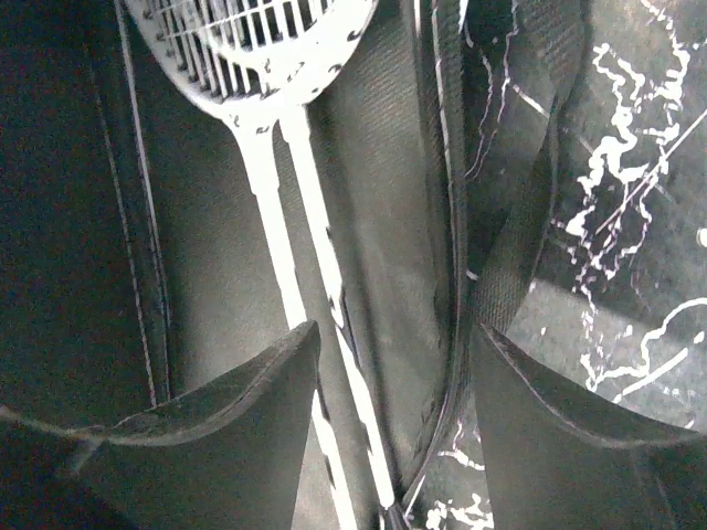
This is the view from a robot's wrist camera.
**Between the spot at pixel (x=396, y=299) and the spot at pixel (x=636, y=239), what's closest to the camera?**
The spot at pixel (x=636, y=239)

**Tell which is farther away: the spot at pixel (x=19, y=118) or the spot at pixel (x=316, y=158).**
The spot at pixel (x=19, y=118)

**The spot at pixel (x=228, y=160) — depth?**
223 mm

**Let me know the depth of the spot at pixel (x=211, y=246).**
250 mm

